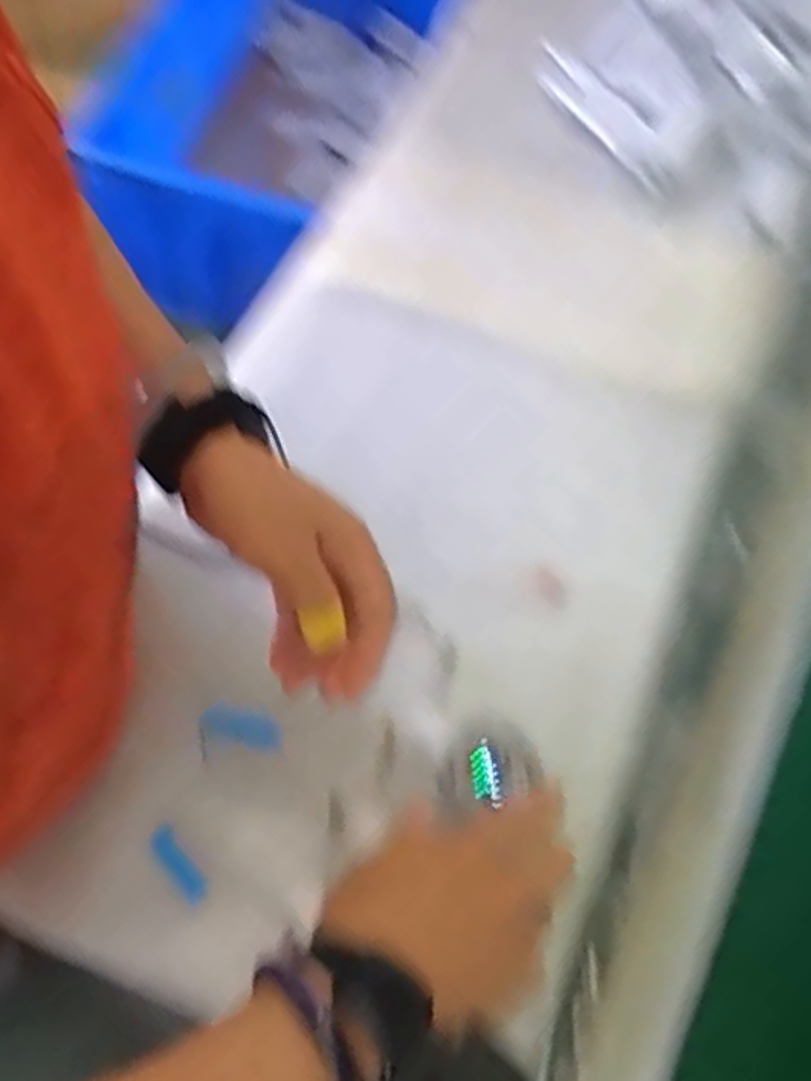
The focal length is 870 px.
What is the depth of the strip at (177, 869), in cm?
51.9
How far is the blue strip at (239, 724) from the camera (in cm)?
55.1
